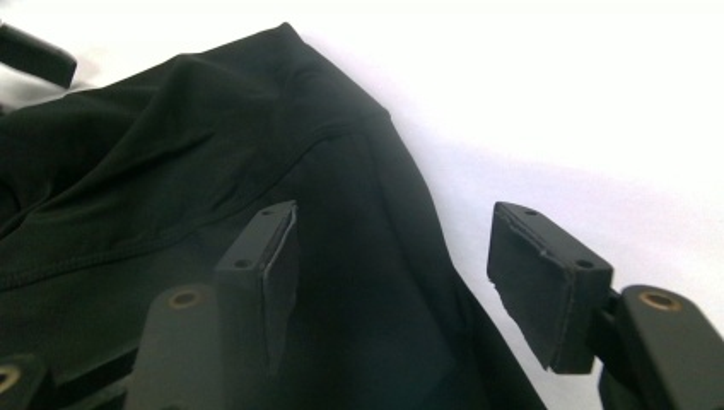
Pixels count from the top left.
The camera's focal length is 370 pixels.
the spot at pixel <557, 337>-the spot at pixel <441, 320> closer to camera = spot at pixel <557, 337>
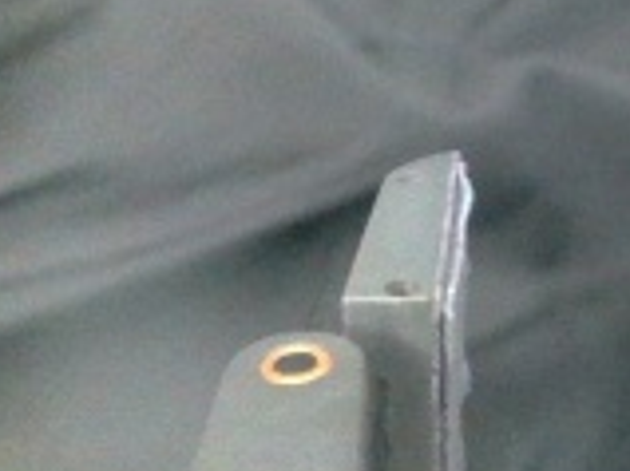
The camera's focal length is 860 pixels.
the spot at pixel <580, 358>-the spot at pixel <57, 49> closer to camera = spot at pixel <580, 358>
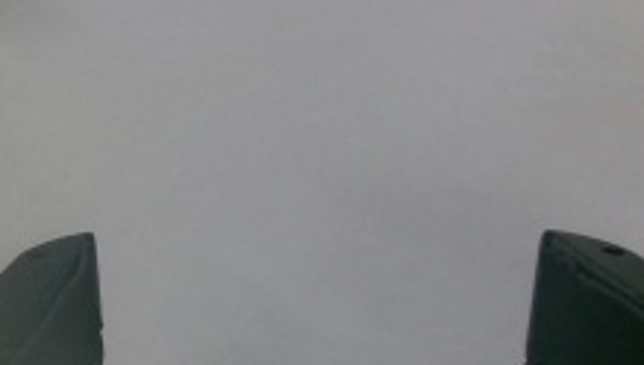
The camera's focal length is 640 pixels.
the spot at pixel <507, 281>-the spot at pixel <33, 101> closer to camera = spot at pixel <507, 281>
